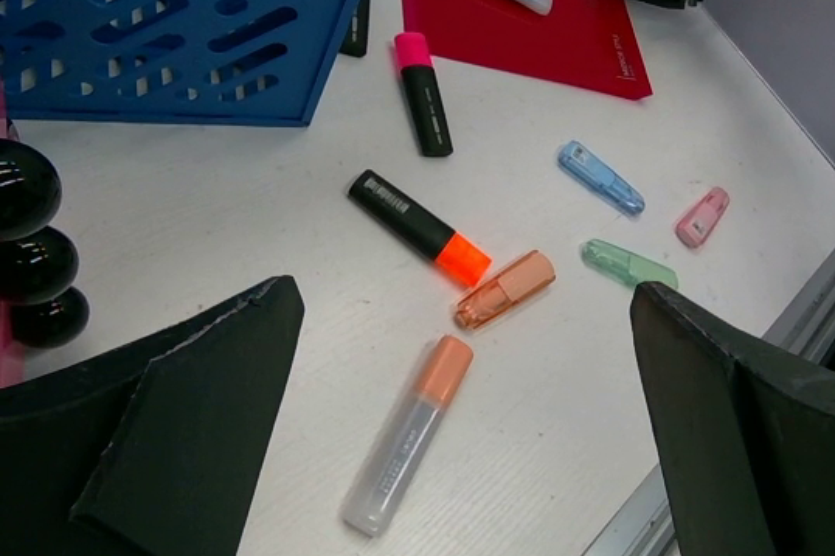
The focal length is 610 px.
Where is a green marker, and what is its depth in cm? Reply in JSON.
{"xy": [615, 261], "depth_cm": 47.3}
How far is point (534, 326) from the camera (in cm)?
42.5
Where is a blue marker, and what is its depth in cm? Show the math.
Pixel: (578, 160)
Edge pixels: (562, 148), (640, 212)
Apparent size = sqrt((640 - 562)^2 + (212 - 148)^2) = 101 px
Actual size: about 8.6 cm
Depth = focal length * actual size / apparent size = 610 * 8.6 / 101 = 51.9 cm
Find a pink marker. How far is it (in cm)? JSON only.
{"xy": [699, 222], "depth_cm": 53.6}
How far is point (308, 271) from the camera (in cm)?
37.0
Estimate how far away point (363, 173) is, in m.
0.407
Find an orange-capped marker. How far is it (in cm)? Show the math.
Pixel: (377, 494)
Edge pixels: (358, 530), (455, 339)
Apparent size = sqrt((455 - 358)^2 + (530 - 339)^2) = 214 px
Actual size: about 11.6 cm
Depth = focal length * actual size / apparent size = 610 * 11.6 / 214 = 33.1 cm
